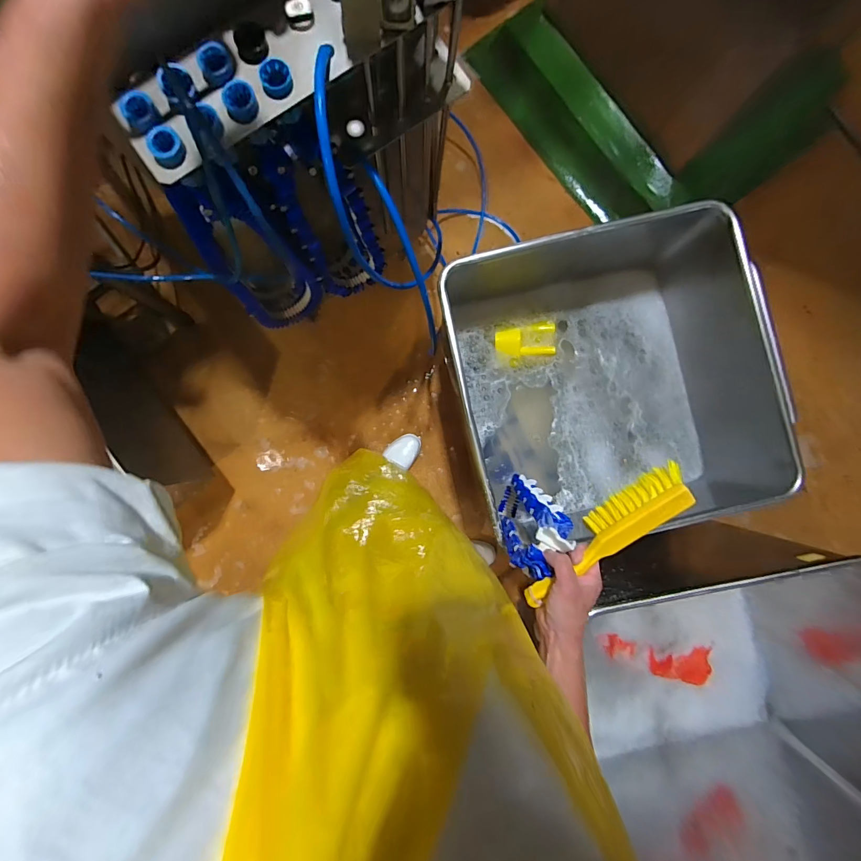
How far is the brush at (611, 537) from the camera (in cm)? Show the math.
Opposite edges: (524, 592), (686, 486)
Real size across the view ≈ 27.7 cm
Size in pixels = sqrt((686 - 524)^2 + (592 - 486)^2) = 194 px
Focal length ≈ 400 px
Depth = focal length * real size / size in pixels = 400 * 27.7 / 194 = 57.1 cm
